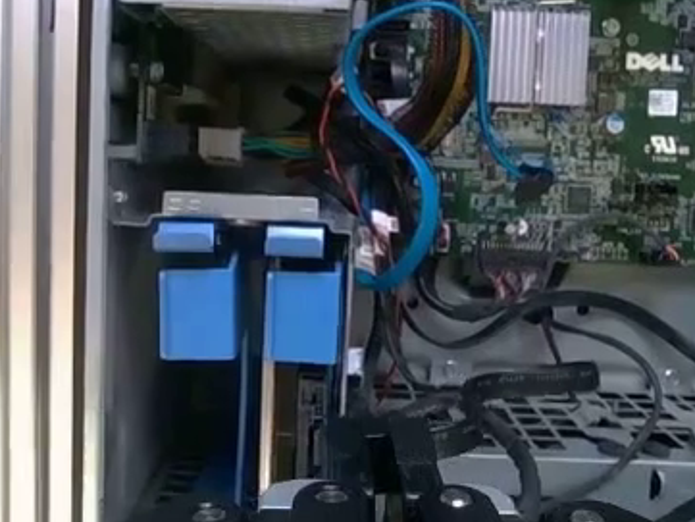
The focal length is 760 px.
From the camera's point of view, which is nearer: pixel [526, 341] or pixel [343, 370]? pixel [343, 370]
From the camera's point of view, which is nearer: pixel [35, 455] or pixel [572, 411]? pixel [572, 411]
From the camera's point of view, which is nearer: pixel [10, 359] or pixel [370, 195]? pixel [370, 195]
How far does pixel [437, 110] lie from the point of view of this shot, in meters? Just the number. 0.286
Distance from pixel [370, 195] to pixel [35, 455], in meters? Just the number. 0.229
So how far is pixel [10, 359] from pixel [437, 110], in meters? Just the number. 0.249
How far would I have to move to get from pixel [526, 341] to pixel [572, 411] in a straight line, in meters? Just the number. 0.043
